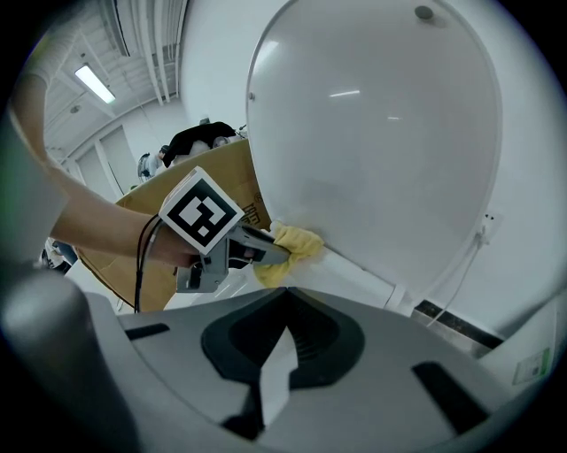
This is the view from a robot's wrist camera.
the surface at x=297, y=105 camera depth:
5.6 inches
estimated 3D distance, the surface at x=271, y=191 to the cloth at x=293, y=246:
5.4 inches
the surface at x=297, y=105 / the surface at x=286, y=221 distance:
8.9 inches
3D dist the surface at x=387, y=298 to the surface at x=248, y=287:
12.4 inches
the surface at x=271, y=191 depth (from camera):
11.6 inches
